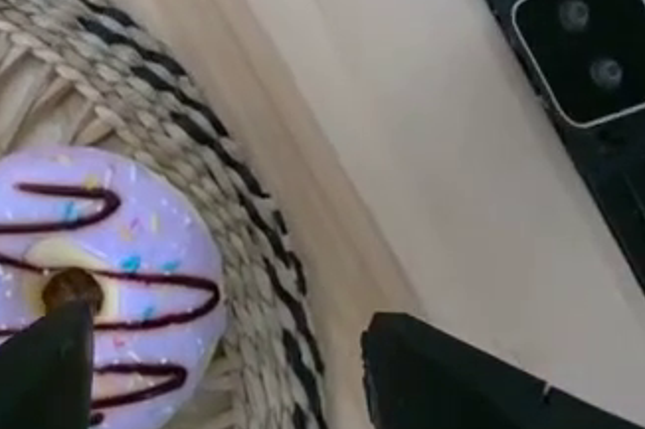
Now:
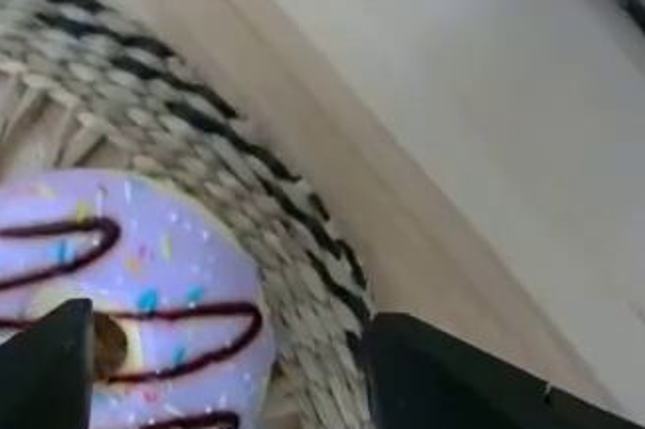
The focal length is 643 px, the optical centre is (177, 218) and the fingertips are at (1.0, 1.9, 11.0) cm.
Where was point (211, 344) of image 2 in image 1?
[176, 308]
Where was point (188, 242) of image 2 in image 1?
[173, 223]
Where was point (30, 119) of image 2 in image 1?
[54, 103]
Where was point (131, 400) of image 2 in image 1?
[101, 342]
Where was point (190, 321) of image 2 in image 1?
[163, 286]
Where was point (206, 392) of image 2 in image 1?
[164, 346]
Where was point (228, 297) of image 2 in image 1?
[197, 273]
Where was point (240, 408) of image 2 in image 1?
[189, 365]
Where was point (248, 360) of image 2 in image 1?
[202, 328]
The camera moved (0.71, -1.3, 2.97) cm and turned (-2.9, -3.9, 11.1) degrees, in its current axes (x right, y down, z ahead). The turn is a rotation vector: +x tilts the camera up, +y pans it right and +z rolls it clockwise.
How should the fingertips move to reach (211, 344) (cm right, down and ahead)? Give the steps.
In image 1: (176, 308)
Lens distortion: small
With the camera's turn undone = (176, 308) rotated by (2.9, 3.9, -11.1) degrees = (234, 270)
Parallax in y = 270 - 344 = -74 px
Pixels from centre = 270 - 218 = 52 px
Depth = (focal length · move down - pixels from centre · move ahead) / parallax = (643 · (-1.3) - 52 · 2.97) / (-74) = (-835.9 - 154.44) / (-74) = -990.34 / (-74) = 13.4 cm
Right of the camera = (x - centre x) · depth / focal length = (211 - 177) · 13.4 / 643 = 0.7 cm
Down from the camera = (y - centre y) · depth / focal length = (344 - 218) · 13.4 / 643 = 2.6 cm
Offset = (right, down, depth) - fingertips = (0.7, 2.6, 13.4) - (1.0, 1.9, 11.0) = (-0.3, 0.7, 2.4) cm
Is that point where the fingertips would close? no
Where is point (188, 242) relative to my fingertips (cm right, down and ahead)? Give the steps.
In image 1: (173, 223)
Lens distortion: small
With the camera's turn undone = (173, 223) rotated by (2.9, 3.9, -11.1) degrees = (214, 187)
Parallax in y = 187 - 242 = -55 px
Pixels from centre = 187 - 218 = -31 px
Depth = (focal length · move down - pixels from centre · move ahead) / parallax = (643 · (-1.3) - (-31) · 2.97) / (-55) = (-835.9 - (-92.07)) / (-55) = -743.83 / (-55) = 13.5 cm
Right of the camera = (x - centre x) · depth / focal length = (188 - 177) · 13.5 / 643 = 0.2 cm
Down from the camera = (y - centre y) · depth / focal length = (242 - 218) · 13.5 / 643 = 0.5 cm
Offset = (right, down, depth) - fingertips = (0.2, 0.5, 13.5) - (1.0, 1.9, 11.0) = (-0.8, -1.4, 2.5) cm
Is that point where the fingertips would close? no
